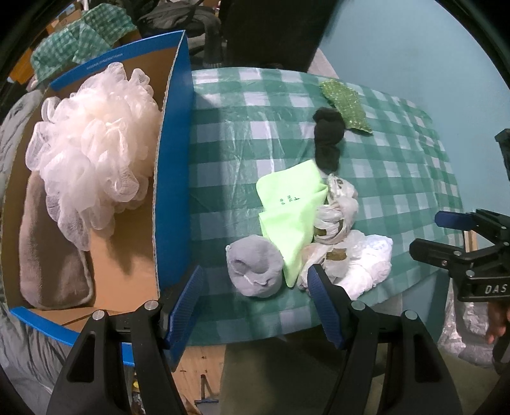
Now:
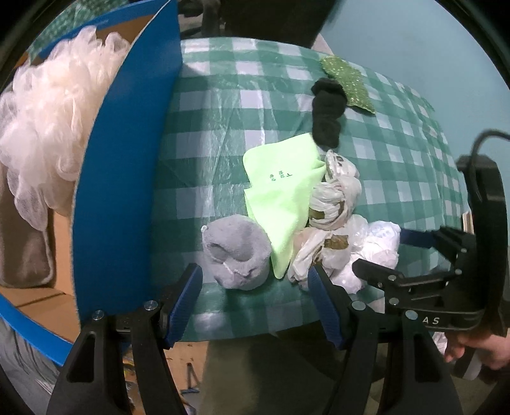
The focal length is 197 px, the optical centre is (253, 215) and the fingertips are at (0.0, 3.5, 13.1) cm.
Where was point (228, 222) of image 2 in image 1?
[247, 242]
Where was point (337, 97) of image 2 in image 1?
[335, 124]
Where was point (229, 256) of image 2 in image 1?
[249, 270]
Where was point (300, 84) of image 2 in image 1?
[303, 112]
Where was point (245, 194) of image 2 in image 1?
[260, 217]
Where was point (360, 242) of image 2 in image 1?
[358, 253]
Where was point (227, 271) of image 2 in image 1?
[247, 282]
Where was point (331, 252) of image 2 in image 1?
[332, 263]
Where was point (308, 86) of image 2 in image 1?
[309, 114]
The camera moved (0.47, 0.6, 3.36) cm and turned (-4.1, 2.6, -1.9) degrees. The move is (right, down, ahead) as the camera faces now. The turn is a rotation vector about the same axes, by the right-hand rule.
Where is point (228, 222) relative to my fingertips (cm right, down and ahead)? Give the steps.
Same point in image 1: (247, 242)
Lens distortion: small
Without the rotation = (247, 242) rotated by (4.1, -2.6, 1.9) degrees = (237, 227)
Shift in x = 237 - 228 = 9 px, too small to triangulate
Estimated depth ≈ 14.1 cm
Right of the camera = (x - centre x) * depth / focal length = (228 - 253) * 14.1 / 197 = -1.8 cm
Down from the camera = (y - centre y) * depth / focal length = (222 - 215) * 14.1 / 197 = 0.5 cm
From the fingertips = (right, down, depth) - fingertips = (-1.8, 0.5, 14.1) - (0.0, 3.5, 13.1) = (-1.8, -3.0, 1.0) cm
If I closed now, would that point be between the fingertips? no
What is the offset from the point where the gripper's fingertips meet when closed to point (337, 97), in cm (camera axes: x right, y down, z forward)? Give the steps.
Same point in image 1: (335, 124)
Lens distortion: too large to triangulate
Estimated depth ≈ 18.1 cm
Right of the camera ≈ 9.6 cm
Down from the camera ≈ -13.6 cm
From the fingertips = (right, down, depth) - fingertips = (9.6, -13.6, 18.1) - (0.0, 3.5, 13.1) = (9.6, -17.1, 5.0) cm
If I closed now, would that point be between the fingertips? no
